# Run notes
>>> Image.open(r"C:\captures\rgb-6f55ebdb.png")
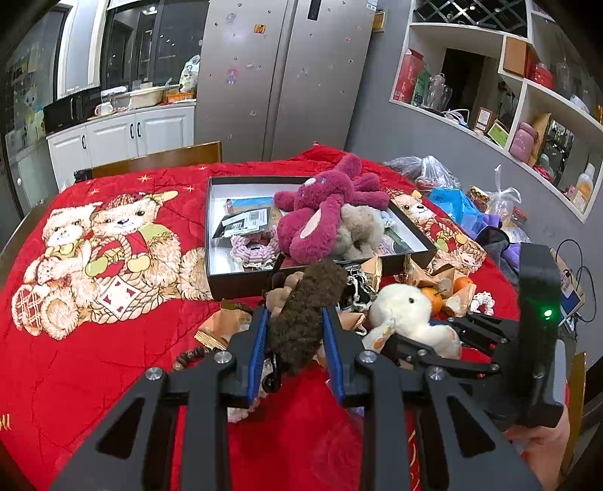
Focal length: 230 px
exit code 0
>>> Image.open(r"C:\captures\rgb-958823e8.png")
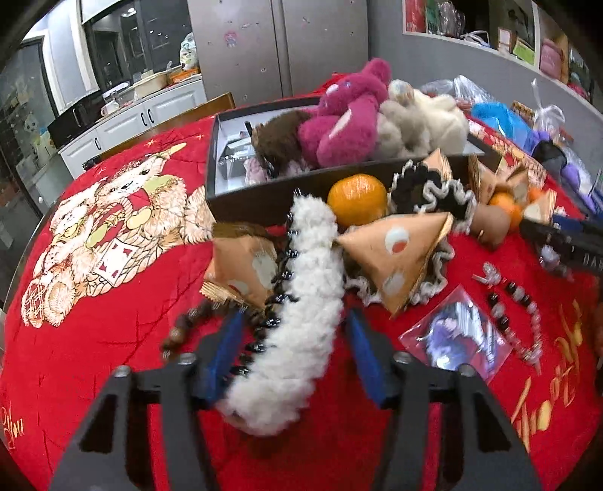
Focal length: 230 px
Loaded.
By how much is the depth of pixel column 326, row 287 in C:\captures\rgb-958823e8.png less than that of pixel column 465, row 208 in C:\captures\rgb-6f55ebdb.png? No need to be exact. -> 12 in
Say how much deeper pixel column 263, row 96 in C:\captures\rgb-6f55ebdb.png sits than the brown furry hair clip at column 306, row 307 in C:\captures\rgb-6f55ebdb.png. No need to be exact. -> Approximately 35 in
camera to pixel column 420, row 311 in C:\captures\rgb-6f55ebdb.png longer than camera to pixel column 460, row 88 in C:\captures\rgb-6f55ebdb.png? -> No
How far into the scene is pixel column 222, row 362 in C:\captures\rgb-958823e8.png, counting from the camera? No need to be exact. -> Approximately 3 in
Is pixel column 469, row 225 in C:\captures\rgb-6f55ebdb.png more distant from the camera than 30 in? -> No
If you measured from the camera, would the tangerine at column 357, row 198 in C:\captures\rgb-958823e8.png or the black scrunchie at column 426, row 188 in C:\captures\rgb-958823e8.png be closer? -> The black scrunchie
